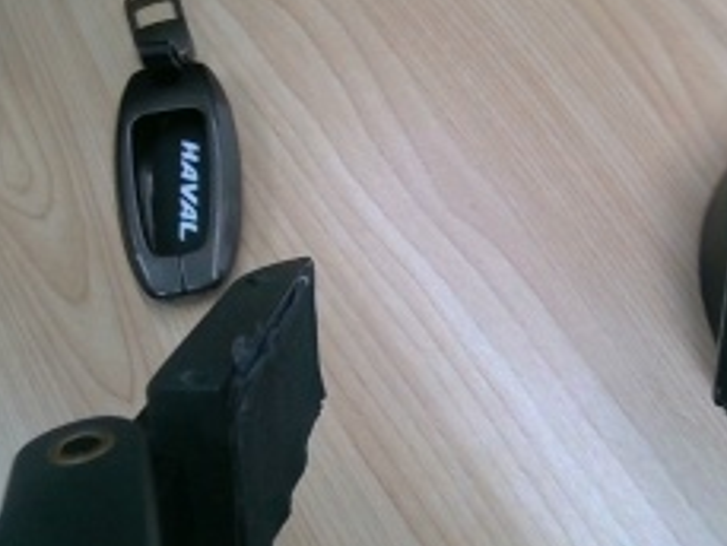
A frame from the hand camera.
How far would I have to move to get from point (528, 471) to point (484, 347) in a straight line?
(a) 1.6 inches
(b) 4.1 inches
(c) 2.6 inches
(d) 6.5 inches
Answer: a
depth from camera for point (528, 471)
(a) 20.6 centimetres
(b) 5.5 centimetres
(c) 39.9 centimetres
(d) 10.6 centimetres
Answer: a
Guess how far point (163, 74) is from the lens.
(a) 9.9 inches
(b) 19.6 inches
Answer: a
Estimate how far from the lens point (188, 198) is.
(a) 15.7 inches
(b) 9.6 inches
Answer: b
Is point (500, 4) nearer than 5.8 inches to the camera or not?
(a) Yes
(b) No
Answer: b
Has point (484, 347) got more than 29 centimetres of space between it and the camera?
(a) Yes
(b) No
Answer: b
